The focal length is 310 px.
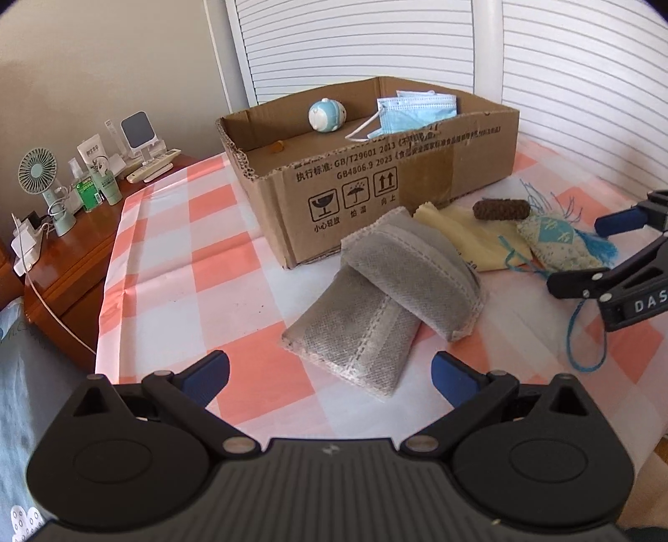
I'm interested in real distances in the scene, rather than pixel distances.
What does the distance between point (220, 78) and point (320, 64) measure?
38.6 centimetres

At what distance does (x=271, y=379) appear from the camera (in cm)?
16.9

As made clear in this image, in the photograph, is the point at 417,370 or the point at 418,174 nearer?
the point at 417,370

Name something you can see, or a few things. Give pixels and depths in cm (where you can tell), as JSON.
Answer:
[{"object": "blue-patterned sachet", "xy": [555, 244], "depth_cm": 18.1}, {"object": "pale yellow cloth", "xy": [472, 238], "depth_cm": 20.8}, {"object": "small round blue-and-white toy", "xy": [328, 116], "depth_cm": 35.7}, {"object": "wooden side table", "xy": [75, 250], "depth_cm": 42.8}, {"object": "brown knitted hair tie", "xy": [501, 209]}, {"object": "pink-and-white checked tablecloth", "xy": [167, 267], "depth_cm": 24.9}]

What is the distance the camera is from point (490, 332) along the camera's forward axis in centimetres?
16.6

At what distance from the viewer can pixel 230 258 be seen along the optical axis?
24.6cm

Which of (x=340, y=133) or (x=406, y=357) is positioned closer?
(x=406, y=357)

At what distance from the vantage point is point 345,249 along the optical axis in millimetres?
182

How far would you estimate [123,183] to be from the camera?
0.60 m

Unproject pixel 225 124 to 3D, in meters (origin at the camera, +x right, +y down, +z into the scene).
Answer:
(-0.135, -0.198, 0.345)

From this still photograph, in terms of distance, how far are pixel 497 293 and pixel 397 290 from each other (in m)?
0.07

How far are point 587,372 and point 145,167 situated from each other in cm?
75.6

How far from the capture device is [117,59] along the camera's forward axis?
53.2cm

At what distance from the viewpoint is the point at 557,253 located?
0.18 m

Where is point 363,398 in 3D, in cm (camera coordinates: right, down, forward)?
(1.7, 6.2, 15.4)

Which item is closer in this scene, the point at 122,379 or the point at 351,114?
the point at 122,379

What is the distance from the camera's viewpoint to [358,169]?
193mm

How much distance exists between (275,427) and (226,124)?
35.4 cm
